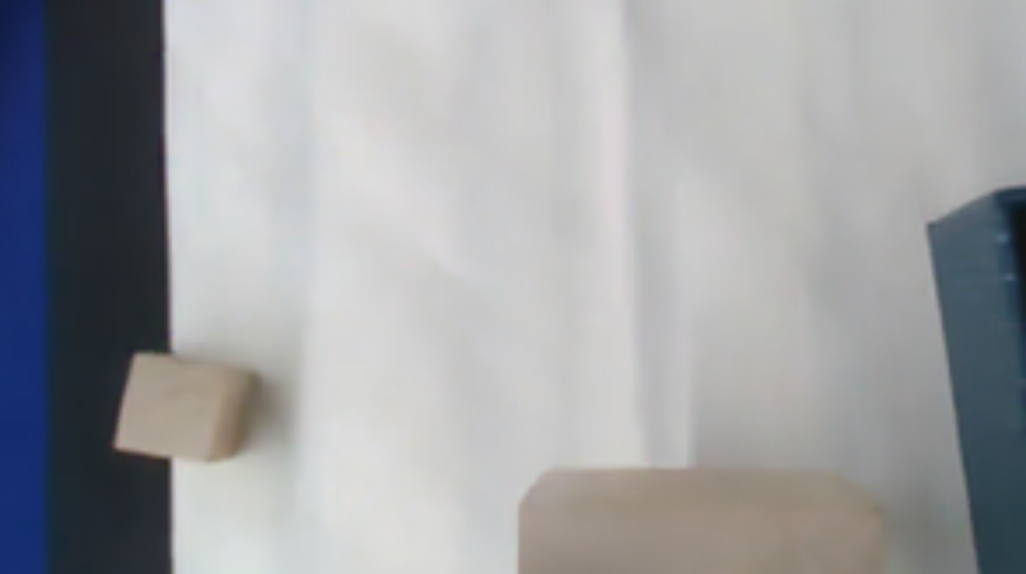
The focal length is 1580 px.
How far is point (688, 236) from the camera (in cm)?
35.2
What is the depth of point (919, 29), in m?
0.360
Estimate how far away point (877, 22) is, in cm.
35.9
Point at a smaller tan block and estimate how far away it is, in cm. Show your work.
Position in the image: (180, 421)
Edges: (122, 399), (243, 420)
Apparent span = √((243 − 122)² + (420 − 399)²) = 123 px
Physical span ≈ 2.4 cm
Depth = focal length × physical span / apparent span = 1580 × 2.4 / 123 = 30.8 cm
